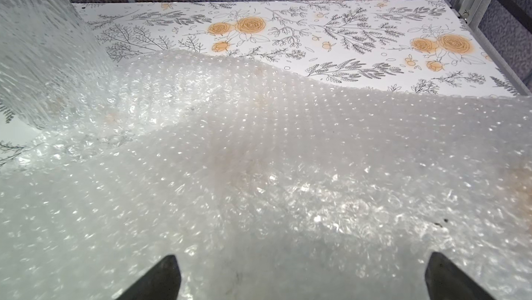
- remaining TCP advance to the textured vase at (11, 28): 11.6 centimetres.
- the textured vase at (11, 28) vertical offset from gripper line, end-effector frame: 6.7 centimetres up.
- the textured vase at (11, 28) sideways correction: 20.0 centimetres to the left.
